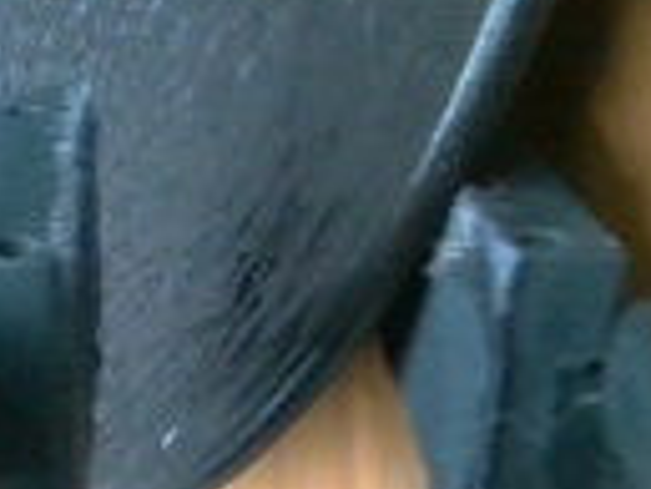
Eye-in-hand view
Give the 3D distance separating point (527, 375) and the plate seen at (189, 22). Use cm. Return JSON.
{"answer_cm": 5.6}

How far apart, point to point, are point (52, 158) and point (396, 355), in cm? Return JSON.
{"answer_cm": 3.1}

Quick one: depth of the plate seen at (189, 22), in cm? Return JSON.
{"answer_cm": 11.1}

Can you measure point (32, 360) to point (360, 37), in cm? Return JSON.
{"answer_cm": 3.8}

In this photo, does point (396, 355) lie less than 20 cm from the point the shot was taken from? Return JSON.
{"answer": true}

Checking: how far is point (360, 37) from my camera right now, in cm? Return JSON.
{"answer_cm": 8.8}

